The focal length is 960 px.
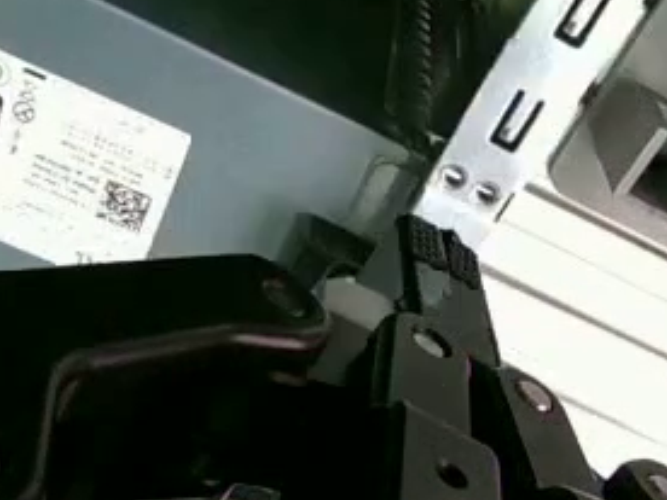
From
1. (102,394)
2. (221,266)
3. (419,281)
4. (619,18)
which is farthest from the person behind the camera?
(619,18)

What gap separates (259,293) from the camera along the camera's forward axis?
0.114m

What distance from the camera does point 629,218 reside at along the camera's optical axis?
14.41 inches

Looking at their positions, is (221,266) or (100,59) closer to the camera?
(221,266)

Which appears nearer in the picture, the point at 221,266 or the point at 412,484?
the point at 412,484

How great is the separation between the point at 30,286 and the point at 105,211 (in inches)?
4.59

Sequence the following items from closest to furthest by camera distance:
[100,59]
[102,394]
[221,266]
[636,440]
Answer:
[102,394] < [221,266] < [100,59] < [636,440]

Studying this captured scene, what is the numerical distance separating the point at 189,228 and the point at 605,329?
0.242 m

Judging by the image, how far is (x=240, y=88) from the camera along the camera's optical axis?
0.639ft

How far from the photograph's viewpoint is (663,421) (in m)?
0.418

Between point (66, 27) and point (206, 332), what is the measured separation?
0.111 m

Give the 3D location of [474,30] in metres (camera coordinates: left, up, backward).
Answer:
(-0.042, 0.065, -0.290)

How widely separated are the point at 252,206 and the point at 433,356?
93 millimetres

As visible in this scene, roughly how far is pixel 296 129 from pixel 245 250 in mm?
30

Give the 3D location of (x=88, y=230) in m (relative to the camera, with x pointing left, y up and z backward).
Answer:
(0.054, 0.004, -0.212)

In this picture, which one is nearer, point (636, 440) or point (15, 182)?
point (15, 182)

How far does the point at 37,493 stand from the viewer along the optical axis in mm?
73

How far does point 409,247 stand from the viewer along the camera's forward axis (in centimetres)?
15.5

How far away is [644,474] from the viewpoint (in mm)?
117

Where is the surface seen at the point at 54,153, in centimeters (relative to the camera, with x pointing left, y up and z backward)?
(5.8, 2.0, -20.5)

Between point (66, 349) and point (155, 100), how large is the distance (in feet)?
0.379

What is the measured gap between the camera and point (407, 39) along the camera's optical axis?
25.8cm

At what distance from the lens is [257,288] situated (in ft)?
0.375
